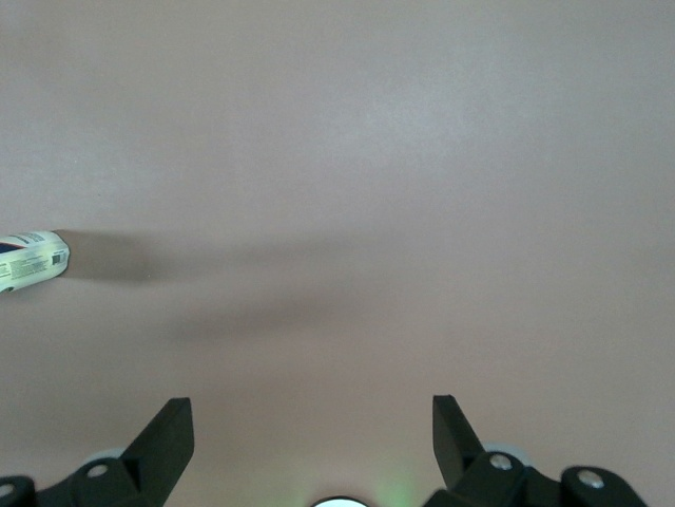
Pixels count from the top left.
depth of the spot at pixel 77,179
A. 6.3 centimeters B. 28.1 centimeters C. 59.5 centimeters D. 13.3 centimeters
C
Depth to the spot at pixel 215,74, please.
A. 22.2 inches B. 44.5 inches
A
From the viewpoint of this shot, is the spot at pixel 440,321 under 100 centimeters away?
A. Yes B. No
A
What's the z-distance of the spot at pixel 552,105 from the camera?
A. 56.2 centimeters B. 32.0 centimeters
A
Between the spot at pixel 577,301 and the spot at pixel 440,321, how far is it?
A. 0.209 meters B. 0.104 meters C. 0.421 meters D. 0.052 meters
A
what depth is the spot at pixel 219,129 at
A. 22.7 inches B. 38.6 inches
A
